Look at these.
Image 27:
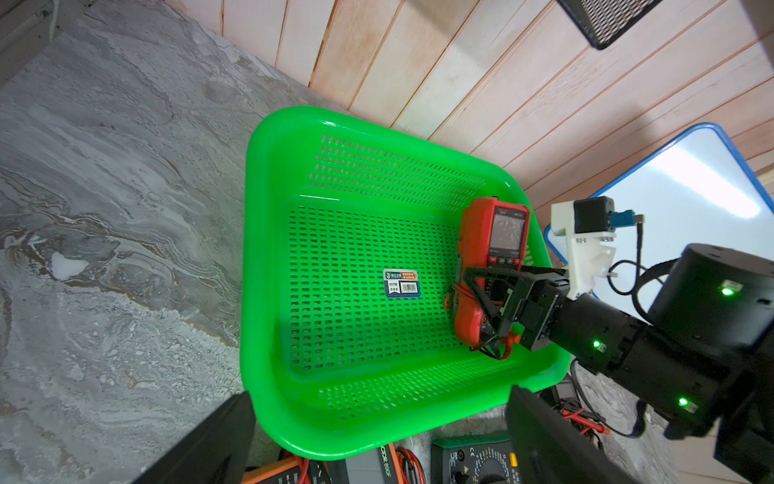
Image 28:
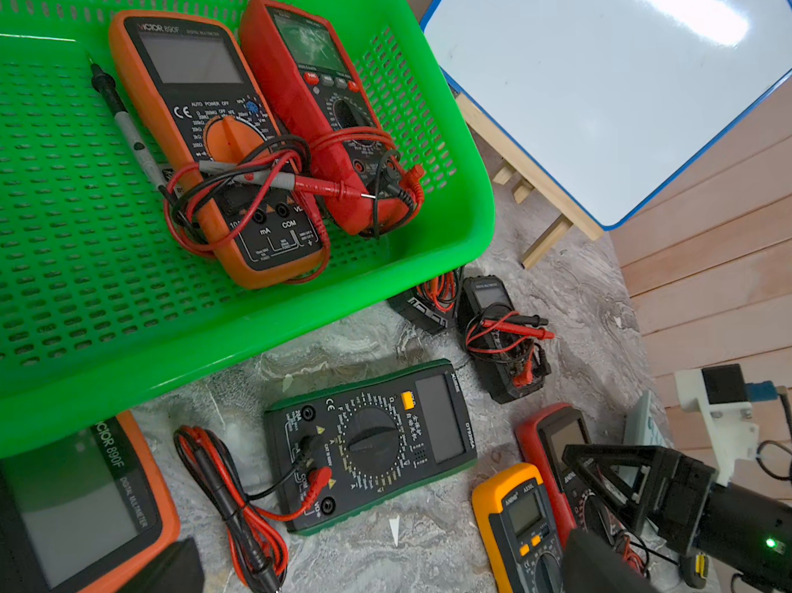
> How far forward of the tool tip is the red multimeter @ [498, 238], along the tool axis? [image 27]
About 22.6 cm
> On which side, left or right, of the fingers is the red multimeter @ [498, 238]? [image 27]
Right
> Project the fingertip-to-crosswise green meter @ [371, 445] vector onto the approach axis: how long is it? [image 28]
About 13.8 cm
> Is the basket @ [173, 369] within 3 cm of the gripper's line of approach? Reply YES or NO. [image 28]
NO
